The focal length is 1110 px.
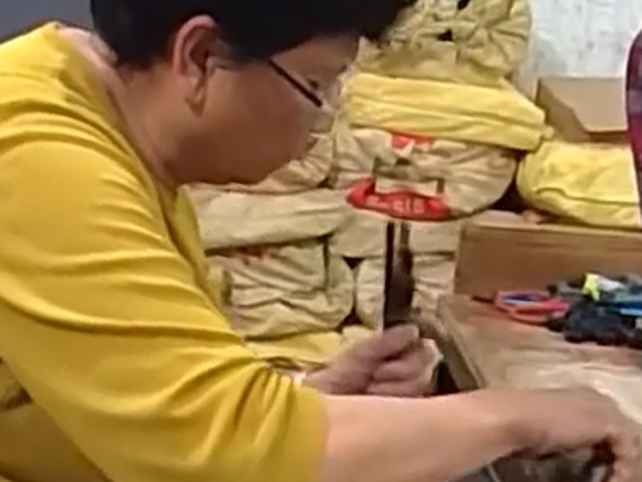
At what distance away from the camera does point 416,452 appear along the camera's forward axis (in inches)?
26.25

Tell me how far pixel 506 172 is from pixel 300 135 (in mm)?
1590

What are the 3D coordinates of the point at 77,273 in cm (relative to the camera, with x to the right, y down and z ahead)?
(-14.7, 2.0, 66.6)

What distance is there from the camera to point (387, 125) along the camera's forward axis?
2.335 metres

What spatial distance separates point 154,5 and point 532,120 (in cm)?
160.2

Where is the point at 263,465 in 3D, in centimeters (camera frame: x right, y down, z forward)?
(-3.2, 12.3, 61.5)

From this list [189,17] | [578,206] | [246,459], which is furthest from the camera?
[578,206]

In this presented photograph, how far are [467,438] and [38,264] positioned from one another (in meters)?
0.287

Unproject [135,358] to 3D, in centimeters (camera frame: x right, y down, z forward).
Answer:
(-10.8, 6.8, 64.5)

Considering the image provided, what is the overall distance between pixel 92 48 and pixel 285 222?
4.994 feet

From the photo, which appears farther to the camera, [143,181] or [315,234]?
[315,234]

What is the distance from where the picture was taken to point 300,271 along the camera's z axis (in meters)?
2.364

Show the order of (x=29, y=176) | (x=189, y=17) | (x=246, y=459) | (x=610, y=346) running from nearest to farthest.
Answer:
(x=246, y=459) → (x=29, y=176) → (x=189, y=17) → (x=610, y=346)

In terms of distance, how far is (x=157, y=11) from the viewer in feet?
2.667

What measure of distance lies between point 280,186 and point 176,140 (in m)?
1.528

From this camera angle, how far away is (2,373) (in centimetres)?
73.9

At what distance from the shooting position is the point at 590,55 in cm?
250.2

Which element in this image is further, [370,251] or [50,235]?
[370,251]

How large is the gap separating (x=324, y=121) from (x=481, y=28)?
1.525 meters

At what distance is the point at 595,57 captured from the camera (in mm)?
2497

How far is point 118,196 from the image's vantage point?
0.692m

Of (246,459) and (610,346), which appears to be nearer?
(246,459)

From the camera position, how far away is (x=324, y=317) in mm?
2397
